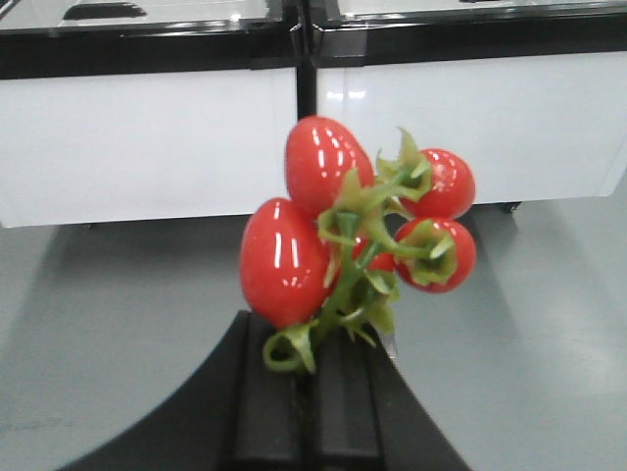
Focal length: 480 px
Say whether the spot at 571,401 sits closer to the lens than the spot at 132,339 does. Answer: yes
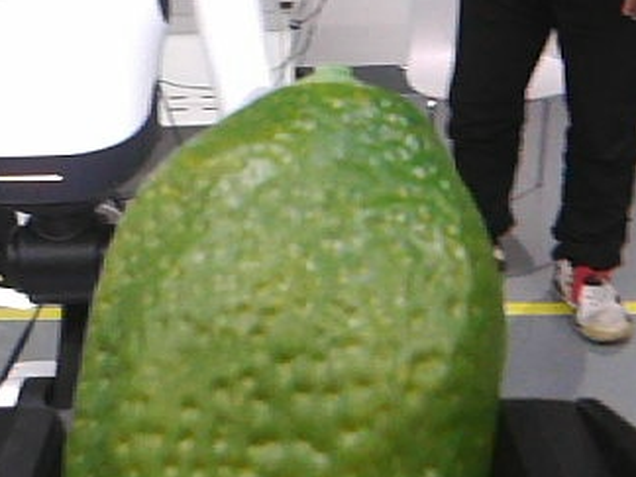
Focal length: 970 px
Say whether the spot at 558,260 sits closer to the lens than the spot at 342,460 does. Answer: no
